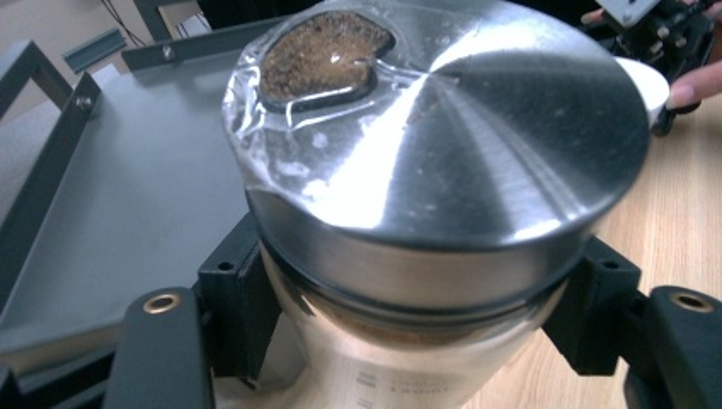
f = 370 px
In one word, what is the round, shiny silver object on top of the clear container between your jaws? Lid
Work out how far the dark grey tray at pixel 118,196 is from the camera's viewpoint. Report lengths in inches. 8.2 inches
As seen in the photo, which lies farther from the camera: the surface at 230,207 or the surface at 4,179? the surface at 4,179
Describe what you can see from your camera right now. My black gripper jaws are around a clear container with a shiny metal lid, which has a curved opening showing something brown and grainy beneath clear plastic. A dark grey tray-like surface with a raised frame is on the left, and a light wooden surface is on the right. At the upper right, a person's fingers are near a white object and some black mechanical parts.
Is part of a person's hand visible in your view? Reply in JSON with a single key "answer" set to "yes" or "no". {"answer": "yes"}
